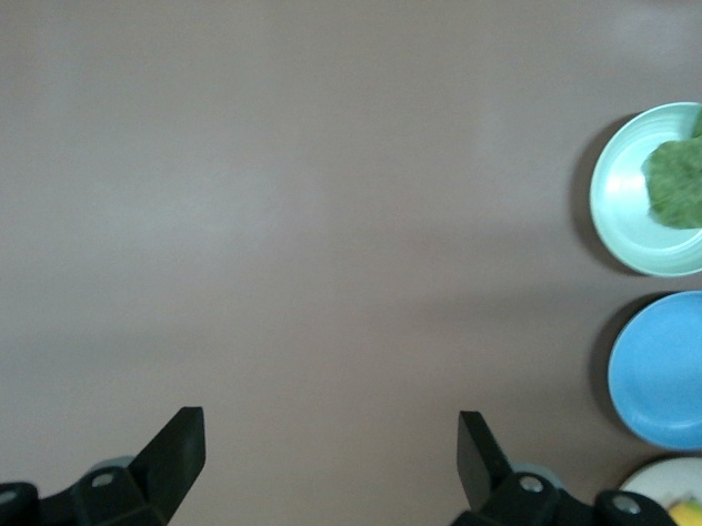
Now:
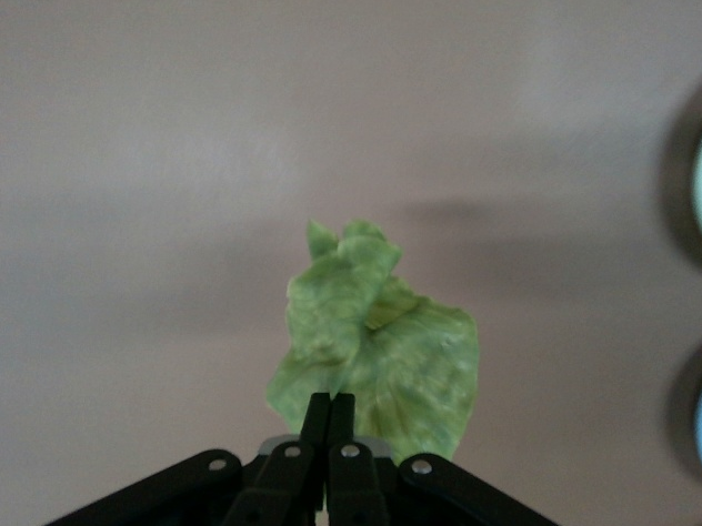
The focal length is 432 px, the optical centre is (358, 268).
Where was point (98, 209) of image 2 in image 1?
[186, 214]
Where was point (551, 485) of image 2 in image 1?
[512, 429]
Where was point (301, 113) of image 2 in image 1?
[337, 153]
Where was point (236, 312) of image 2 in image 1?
[281, 292]
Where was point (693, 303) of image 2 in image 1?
[601, 287]
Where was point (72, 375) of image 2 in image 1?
[148, 342]
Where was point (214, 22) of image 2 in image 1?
[282, 93]
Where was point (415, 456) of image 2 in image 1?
on the gripper
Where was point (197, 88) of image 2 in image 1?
[267, 134]
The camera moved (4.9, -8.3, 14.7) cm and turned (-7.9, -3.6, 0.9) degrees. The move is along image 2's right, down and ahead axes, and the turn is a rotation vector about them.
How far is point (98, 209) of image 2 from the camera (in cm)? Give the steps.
In image 1: (186, 214)
Lens distortion: small
Corrected for the turn = (186, 214) rotated by (7.9, 3.6, -0.9) degrees = (211, 157)
Parallax in x = 211 - 98 = 113 px
Pixels from centre = 211 - 358 = -147 px
Depth = (focal length * move right - pixels from centre * move ahead) / parallax = (432 * 4.9 - (-147) * 14.7) / 113 = (2116.8 - (-2160.9)) / 113 = 4277.7 / 113 = 37.9 cm
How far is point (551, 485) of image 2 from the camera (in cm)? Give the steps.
In image 1: (512, 429)
Lens distortion: small
Corrected for the turn = (512, 429) rotated by (7.9, 3.6, -0.9) degrees = (538, 365)
Parallax in y = 365 - 485 = -120 px
Pixels from centre = 365 - 268 = 97 px
Depth = (focal length * move down - pixels from centre * move ahead) / parallax = (432 * (-8.3) - 97 * 14.7) / (-120) = (-3585.6 - 1425.9) / (-120) = -5011.5 / (-120) = 41.8 cm
